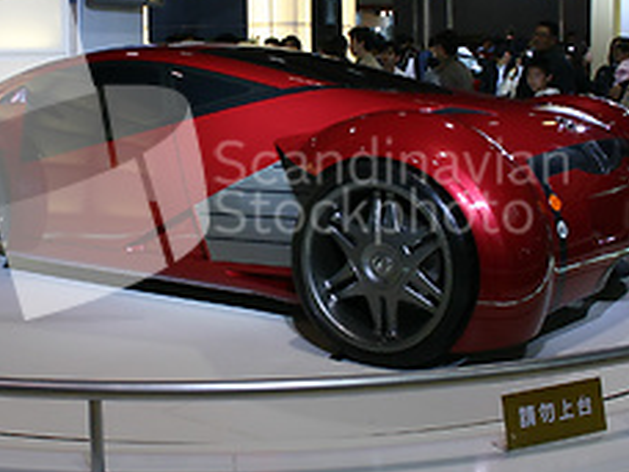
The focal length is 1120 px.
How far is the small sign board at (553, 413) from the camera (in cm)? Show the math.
Opposite edges: (503, 423), (604, 403)
Physical span ≈ 24.9 cm
Apparent span = sqrt((604 - 503)^2 + (423 - 403)^2) = 103 px
Depth = focal length * physical span / apparent span = 1120 * 24.9 / 103 = 270.8 cm
